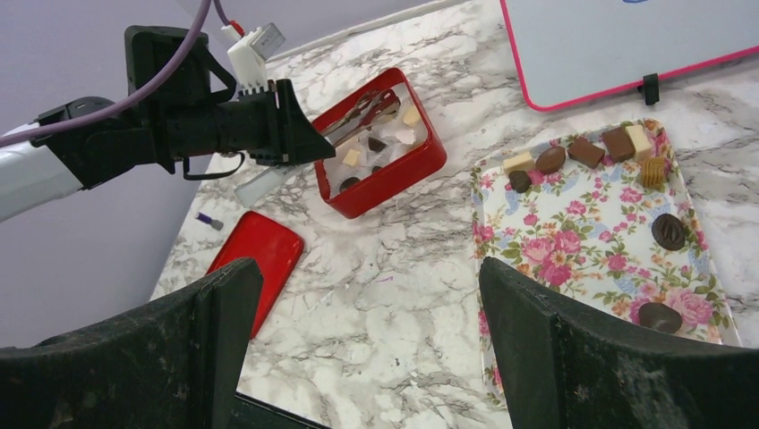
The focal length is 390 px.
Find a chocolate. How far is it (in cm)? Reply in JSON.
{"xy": [668, 228], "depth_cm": 36.5}
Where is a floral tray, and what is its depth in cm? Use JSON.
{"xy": [567, 231], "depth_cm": 42.3}
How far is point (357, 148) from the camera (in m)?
0.630
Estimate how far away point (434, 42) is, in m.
0.677
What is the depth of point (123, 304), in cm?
78.6
